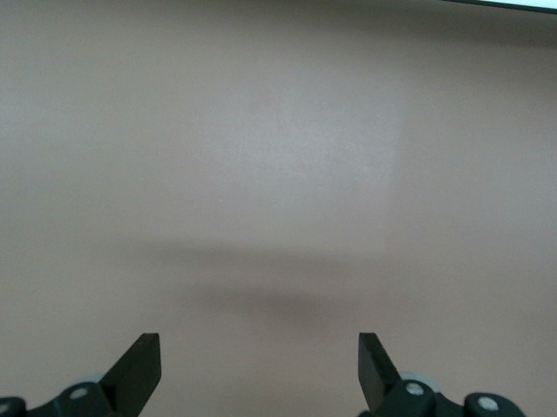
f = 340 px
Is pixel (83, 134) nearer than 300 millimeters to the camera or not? No
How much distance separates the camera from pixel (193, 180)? 54.8 centimeters
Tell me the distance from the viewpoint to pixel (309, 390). 57.1 centimeters
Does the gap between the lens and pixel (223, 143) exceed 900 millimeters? No
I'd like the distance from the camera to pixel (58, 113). 54.0 centimeters
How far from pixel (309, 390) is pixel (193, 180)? 40.4 centimeters
